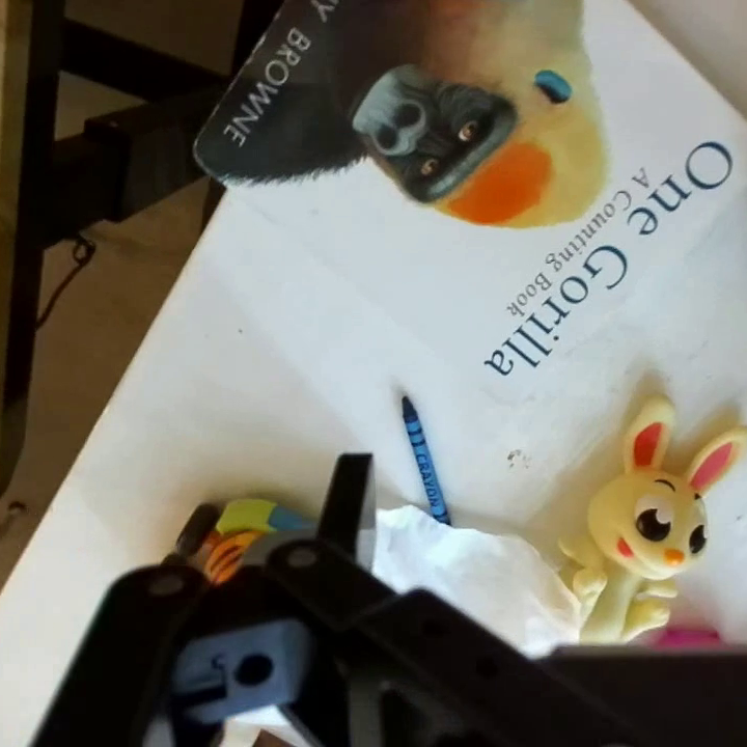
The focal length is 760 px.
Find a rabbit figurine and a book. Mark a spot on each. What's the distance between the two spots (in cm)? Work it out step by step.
Rabbit figurine: at (639, 546), depth ≈ 35.4 cm
Book: at (492, 148), depth ≈ 30.8 cm
Offset across the image ≈ 18.5 cm
Depth offset = 35.4 - 30.8 = 4.6 cm
Straight-line distance = sqrt(offset across the image^2 + depth offset^2) = sqrt(18.5^2 + 4.6^2) = 19.1 cm
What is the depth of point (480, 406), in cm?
37.6
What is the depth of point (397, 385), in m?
0.375
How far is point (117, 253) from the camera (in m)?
1.443
